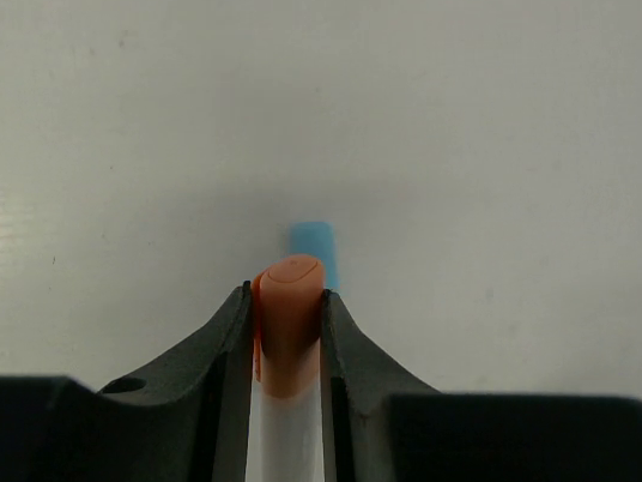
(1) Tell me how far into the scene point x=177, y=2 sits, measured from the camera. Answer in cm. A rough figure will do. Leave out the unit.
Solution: 23
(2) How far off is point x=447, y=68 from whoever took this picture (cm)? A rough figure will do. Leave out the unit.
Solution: 31
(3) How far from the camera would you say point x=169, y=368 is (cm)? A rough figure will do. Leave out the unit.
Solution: 8
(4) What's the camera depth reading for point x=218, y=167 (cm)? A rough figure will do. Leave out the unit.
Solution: 24
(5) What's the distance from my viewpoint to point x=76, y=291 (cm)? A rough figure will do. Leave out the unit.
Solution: 21
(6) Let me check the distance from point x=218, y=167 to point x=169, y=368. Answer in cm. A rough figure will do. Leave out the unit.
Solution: 17
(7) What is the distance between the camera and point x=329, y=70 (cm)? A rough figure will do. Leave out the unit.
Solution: 27
